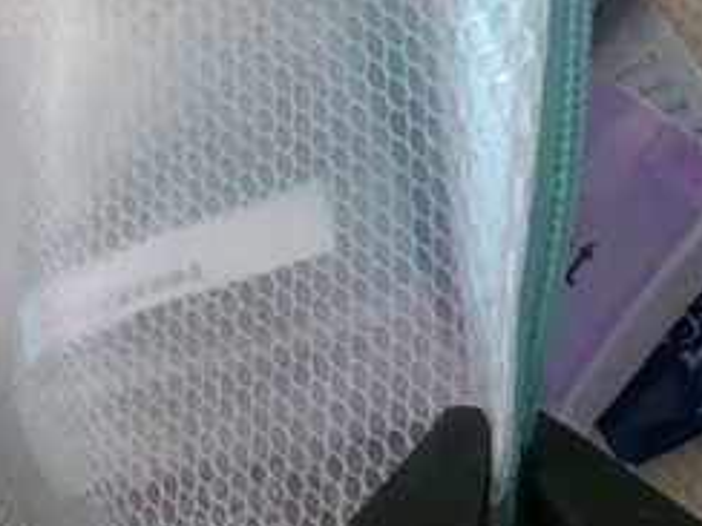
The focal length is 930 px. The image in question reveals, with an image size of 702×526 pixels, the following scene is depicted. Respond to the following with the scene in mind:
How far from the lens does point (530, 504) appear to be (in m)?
0.084

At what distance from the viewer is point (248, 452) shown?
177mm

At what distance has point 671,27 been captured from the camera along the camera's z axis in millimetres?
174

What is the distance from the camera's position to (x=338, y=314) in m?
0.171

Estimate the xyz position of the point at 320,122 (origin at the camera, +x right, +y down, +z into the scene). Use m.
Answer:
(-0.005, -0.026, 0.177)

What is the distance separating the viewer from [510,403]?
0.327 feet

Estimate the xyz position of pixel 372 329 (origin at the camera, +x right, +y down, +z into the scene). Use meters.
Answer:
(0.004, 0.012, 0.168)

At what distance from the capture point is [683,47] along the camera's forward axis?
0.563ft

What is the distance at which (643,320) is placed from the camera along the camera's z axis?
0.532 feet

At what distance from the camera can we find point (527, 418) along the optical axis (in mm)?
97

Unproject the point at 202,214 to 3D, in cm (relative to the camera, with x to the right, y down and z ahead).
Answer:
(-2.9, -1.0, 18.9)

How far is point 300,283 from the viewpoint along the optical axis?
6.90 inches
